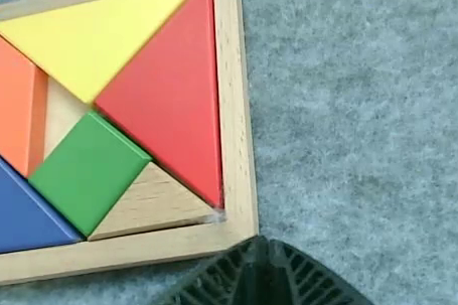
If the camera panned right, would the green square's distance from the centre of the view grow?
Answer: Yes
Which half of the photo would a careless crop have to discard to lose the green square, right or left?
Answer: Left
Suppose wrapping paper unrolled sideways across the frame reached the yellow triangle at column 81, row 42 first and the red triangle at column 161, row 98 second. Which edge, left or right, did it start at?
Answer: Left
